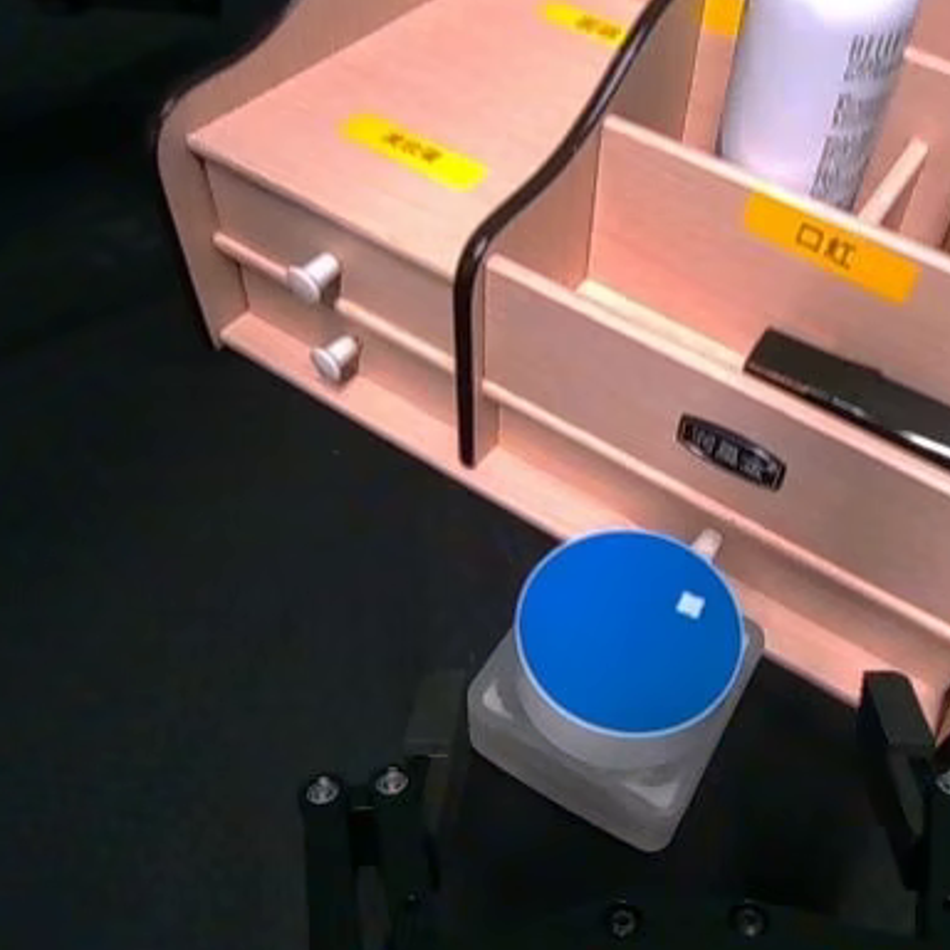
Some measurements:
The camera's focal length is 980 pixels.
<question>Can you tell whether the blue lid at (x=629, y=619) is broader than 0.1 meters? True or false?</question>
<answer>false</answer>
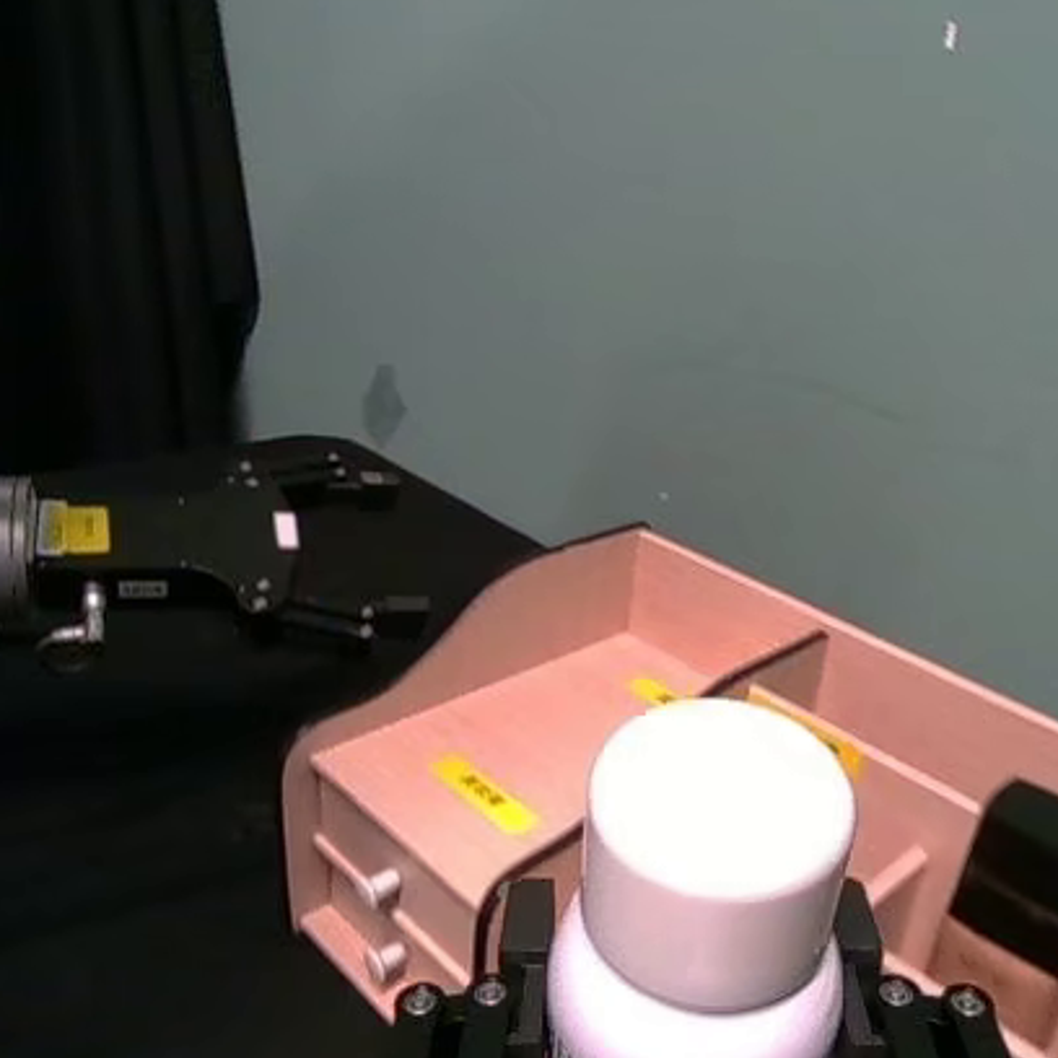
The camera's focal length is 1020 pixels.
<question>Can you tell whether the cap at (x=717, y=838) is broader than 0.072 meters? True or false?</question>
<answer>false</answer>
